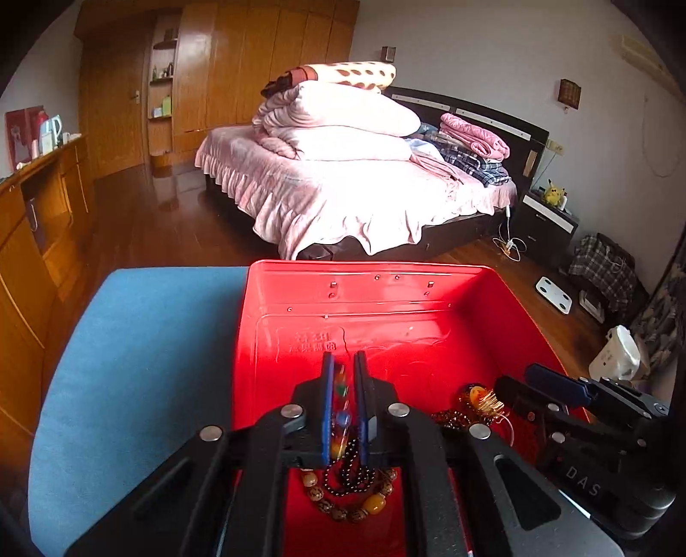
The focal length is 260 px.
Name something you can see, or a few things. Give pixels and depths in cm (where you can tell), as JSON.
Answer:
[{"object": "blue cushion", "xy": [145, 351], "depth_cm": 19.5}, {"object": "dark bead strand", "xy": [350, 476]}, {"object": "multicoloured bead bracelet", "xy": [341, 400]}, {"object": "bed", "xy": [343, 188], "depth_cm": 78.4}, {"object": "wooden cabinet", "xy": [38, 223]}, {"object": "white scale", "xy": [553, 294], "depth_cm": 133.0}]

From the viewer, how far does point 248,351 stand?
0.536 ft

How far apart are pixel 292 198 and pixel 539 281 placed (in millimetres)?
1615

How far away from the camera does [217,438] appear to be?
6.1cm

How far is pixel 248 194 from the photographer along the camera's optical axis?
1021 millimetres

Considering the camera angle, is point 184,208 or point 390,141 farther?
point 184,208

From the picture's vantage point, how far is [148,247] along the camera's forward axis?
1.183 meters

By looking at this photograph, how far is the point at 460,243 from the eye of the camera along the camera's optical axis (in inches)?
60.36

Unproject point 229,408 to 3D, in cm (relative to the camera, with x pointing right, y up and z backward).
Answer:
(-8.8, -9.1, -17.7)

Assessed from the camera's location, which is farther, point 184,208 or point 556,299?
point 184,208

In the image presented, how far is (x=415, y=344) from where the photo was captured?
254mm

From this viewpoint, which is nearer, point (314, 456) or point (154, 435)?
point (314, 456)

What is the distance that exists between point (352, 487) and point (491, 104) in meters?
2.754

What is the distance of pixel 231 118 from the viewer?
2404mm

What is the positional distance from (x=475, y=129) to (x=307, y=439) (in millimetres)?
1771

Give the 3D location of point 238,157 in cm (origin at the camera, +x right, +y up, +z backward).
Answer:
(-52.3, 67.4, -111.8)

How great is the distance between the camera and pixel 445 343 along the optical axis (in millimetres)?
259

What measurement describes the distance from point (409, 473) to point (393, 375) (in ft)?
0.586
